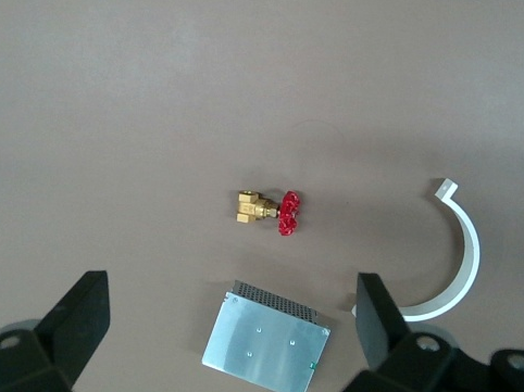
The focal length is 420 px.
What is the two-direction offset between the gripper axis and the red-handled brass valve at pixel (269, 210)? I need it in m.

Right: 0.022 m; down: 0.053 m

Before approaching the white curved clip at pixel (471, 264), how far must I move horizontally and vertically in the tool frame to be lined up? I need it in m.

Right: 0.258 m; down: 0.115 m

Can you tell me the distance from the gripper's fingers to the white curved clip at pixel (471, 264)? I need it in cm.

42.4 cm

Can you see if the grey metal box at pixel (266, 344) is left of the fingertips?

Nope

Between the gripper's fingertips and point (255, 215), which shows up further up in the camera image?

Point (255, 215)

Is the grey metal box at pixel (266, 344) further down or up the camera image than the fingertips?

Down

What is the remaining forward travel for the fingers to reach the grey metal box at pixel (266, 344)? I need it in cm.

31.4 cm

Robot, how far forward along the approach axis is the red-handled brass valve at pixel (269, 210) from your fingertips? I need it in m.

0.329 m

